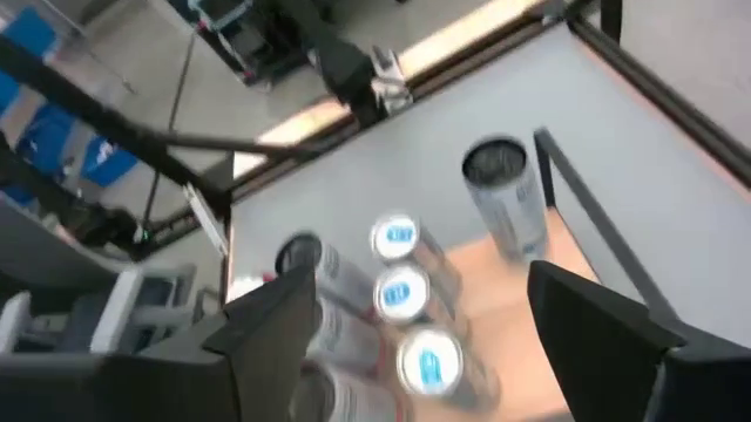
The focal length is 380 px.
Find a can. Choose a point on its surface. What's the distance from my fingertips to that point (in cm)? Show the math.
Where the fingertips would meet: pixel (412, 278), depth ≈ 10.9 cm
Can: pixel (496, 168), depth ≈ 31.6 cm
Forward = object depth - fingertip depth = 31.6 - 10.9 = 20.7 cm
Right of the fingertips ≈ 9.0 cm
Down from the fingertips ≈ -5.6 cm
Straight-line distance = √(forward² + right² + down²) = √(20.7² + 9.0² + (-5.6)²) = 23.3 cm
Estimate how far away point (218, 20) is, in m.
2.378
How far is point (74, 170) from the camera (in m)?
3.198
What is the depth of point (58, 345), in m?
1.321
